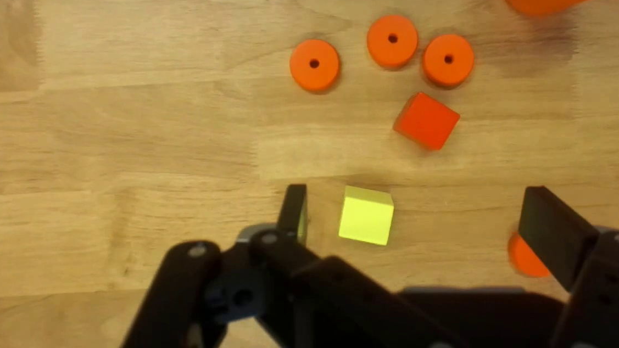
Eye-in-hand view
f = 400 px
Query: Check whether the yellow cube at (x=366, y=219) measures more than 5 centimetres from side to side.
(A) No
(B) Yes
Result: (A) No
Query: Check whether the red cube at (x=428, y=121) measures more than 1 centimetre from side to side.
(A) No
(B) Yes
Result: (B) Yes
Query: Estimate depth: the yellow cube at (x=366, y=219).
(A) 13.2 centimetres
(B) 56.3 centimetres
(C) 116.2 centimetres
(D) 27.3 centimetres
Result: (D) 27.3 centimetres
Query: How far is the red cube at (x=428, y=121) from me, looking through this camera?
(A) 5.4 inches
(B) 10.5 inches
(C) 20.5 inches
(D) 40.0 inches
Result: (B) 10.5 inches
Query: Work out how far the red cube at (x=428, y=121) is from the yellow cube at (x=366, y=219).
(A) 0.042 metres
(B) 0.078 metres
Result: (B) 0.078 metres
